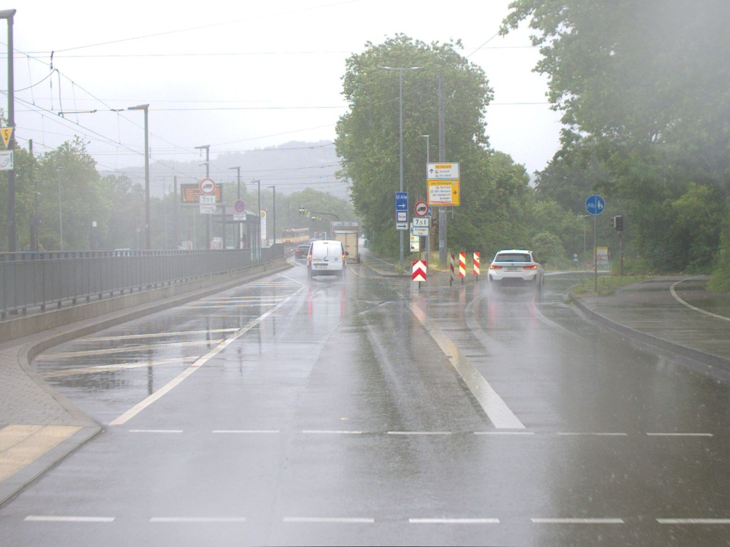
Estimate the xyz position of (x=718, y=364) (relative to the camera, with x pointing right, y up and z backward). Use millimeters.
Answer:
(4520, -1159, -19948)

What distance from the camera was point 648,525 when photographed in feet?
28.1

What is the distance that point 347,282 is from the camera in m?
70.5

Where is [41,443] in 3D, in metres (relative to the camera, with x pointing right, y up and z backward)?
(-2.41, -1.26, -11.65)

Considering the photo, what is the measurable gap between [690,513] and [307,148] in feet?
158

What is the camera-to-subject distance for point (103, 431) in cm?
1250

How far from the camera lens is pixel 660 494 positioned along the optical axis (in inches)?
380

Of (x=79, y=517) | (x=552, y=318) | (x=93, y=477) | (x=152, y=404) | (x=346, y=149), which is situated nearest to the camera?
(x=79, y=517)

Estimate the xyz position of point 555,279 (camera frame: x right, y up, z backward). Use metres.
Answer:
(6.66, -0.22, -54.68)

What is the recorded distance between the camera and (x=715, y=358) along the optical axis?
20.1 metres

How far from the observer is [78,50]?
10564 mm

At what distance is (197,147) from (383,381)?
1074 centimetres

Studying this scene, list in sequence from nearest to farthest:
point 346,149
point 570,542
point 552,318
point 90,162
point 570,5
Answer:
point 570,542 → point 90,162 → point 570,5 → point 552,318 → point 346,149

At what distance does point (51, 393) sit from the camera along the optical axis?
578 inches

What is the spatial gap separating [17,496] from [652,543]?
3.80m

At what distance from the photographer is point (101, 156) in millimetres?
10798

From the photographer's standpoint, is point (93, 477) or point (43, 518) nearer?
point (43, 518)

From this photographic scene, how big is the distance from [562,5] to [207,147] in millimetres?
20413

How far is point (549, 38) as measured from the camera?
42522 millimetres

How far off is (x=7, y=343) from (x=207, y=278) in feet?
87.5

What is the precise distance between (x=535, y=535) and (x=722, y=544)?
0.97 m

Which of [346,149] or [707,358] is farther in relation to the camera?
[346,149]

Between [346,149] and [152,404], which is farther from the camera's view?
[346,149]
